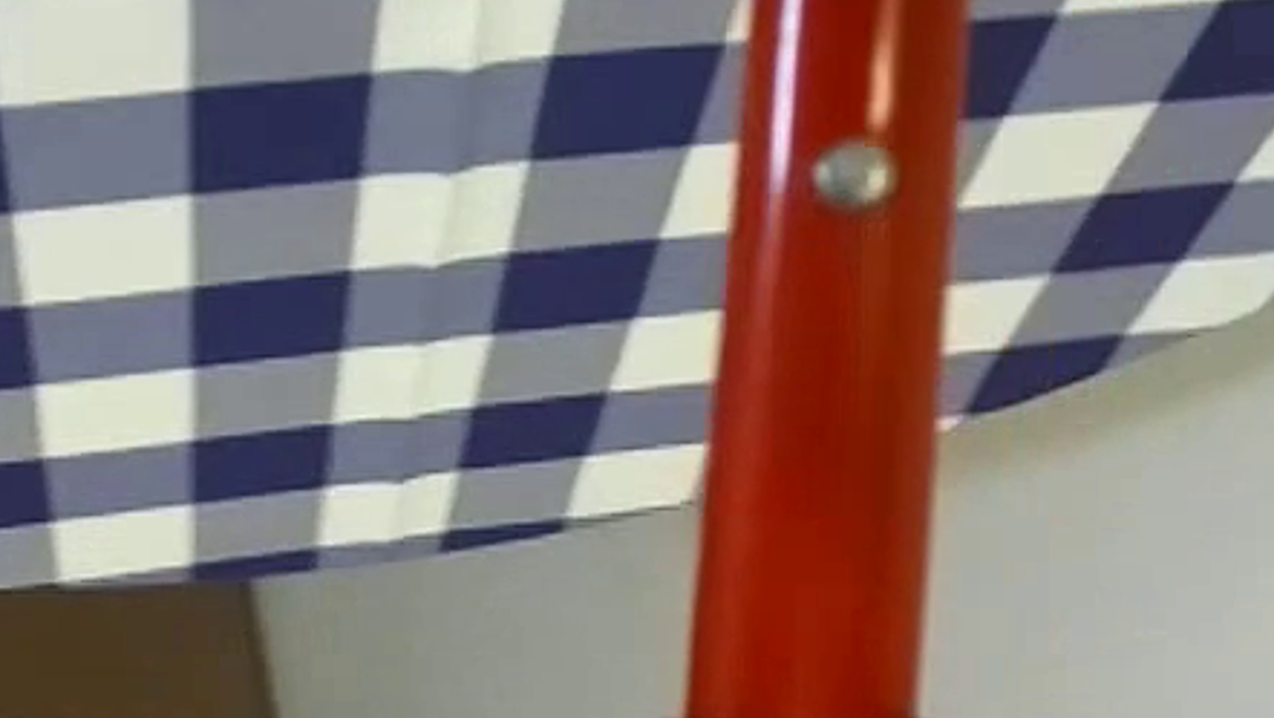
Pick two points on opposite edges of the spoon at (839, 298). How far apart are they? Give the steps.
Physical size ≈ 1.6 cm
Edges: (726, 287), (947, 309)
Apparent size = √((947 - 726)² + (309 - 287)²) = 222 px
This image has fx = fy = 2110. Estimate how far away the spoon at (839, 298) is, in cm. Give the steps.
Distance from the camera = focal length · physical size / apparent size = 2110 · 1.6 / 222 = 15.2 cm
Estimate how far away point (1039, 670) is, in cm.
87.0
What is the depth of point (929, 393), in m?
0.158
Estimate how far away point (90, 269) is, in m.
0.552
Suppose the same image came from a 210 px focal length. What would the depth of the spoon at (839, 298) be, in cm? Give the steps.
Distance from the camera = focal length · physical size / apparent size = 210 · 1.6 / 222 = 1.5 cm
